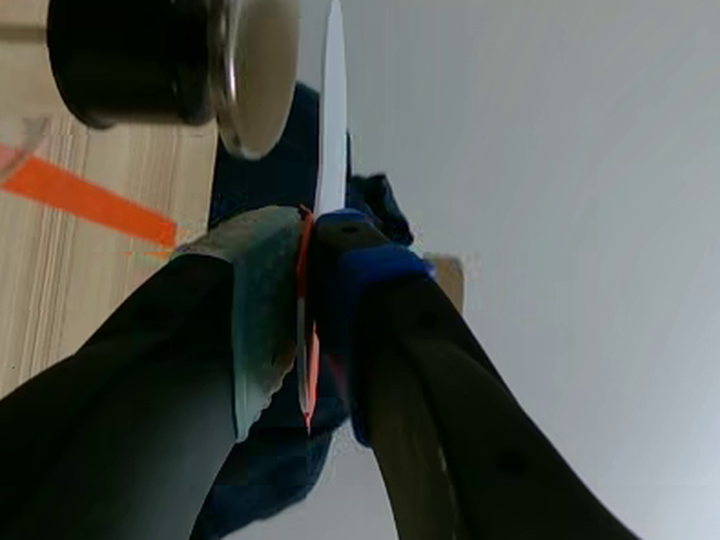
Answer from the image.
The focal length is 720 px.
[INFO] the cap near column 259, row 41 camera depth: 145 mm
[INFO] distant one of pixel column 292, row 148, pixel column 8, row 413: Pixel column 292, row 148
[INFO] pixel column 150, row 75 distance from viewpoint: 140 mm
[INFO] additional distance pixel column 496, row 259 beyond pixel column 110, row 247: 708 mm
